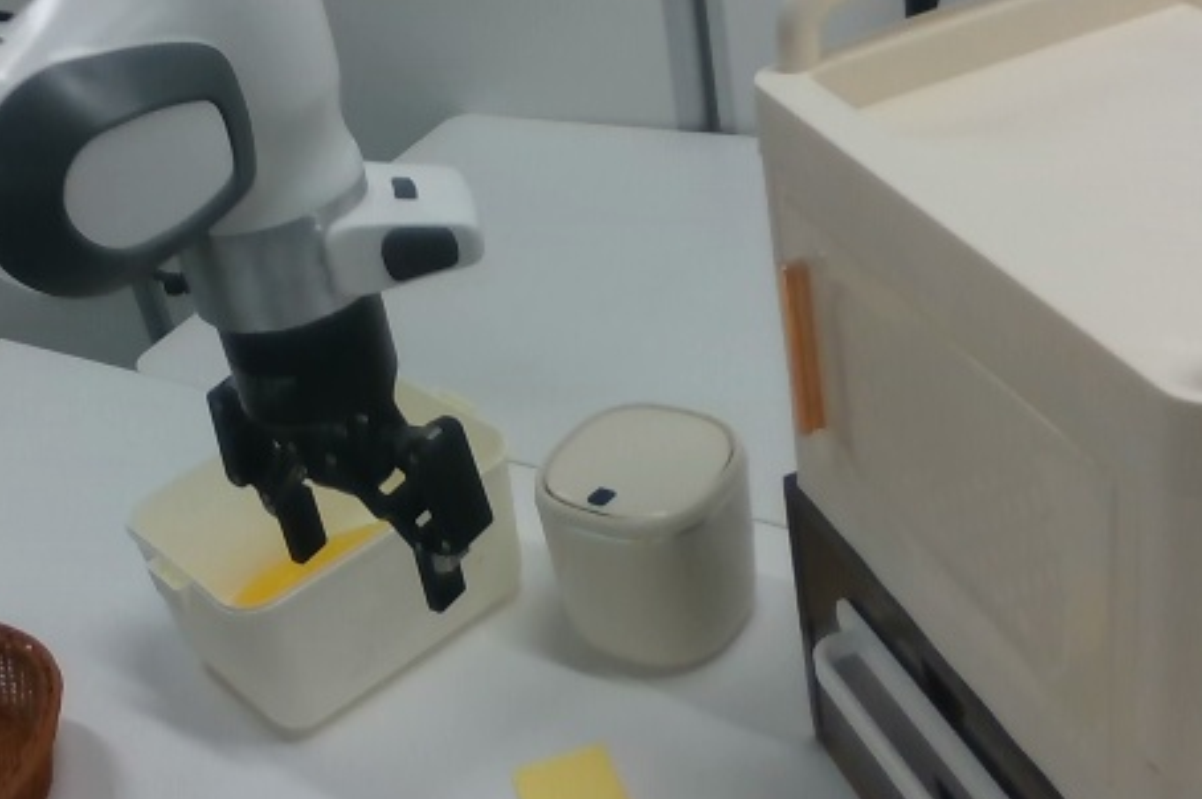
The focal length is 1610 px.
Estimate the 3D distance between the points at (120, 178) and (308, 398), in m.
0.158
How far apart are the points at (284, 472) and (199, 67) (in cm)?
23.7
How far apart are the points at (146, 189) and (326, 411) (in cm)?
15.7
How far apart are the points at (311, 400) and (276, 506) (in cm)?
11.9
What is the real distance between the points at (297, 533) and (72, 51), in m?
0.314
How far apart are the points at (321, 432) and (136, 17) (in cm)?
22.7
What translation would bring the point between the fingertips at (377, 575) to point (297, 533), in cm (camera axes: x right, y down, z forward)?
-4.0, -2.0, 1.5
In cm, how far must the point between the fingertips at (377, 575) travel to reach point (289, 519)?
5.2
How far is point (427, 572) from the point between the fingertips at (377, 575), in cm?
5.6
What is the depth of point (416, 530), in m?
0.732
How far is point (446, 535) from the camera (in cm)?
71.9
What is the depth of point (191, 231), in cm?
60.9
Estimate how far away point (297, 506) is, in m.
0.809
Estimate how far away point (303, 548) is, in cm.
81.9
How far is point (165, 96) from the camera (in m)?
0.573
